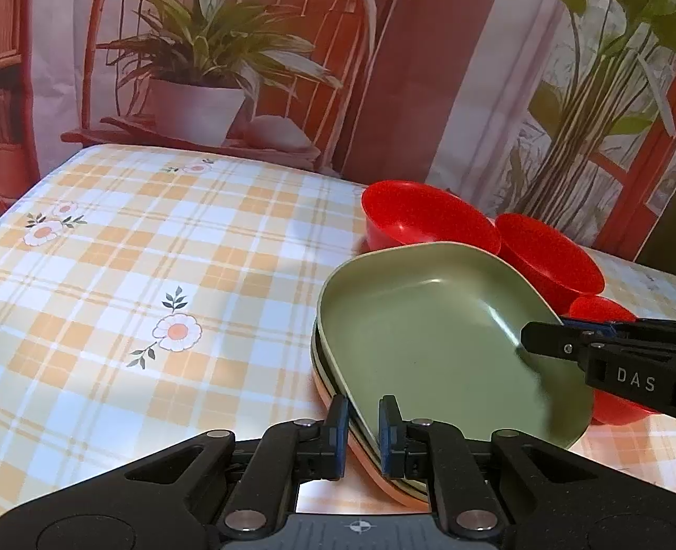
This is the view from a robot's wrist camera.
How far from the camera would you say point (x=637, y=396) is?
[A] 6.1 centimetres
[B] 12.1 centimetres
[B] 12.1 centimetres

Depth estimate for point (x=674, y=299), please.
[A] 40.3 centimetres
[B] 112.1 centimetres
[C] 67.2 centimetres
[A] 40.3 centimetres

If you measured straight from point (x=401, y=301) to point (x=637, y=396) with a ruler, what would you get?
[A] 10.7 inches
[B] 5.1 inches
[B] 5.1 inches

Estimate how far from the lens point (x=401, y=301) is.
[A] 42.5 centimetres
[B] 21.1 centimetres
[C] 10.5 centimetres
[B] 21.1 centimetres

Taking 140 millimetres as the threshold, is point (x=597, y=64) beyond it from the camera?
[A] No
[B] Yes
[B] Yes

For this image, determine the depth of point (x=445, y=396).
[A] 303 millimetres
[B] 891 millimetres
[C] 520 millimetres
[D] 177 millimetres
[D] 177 millimetres

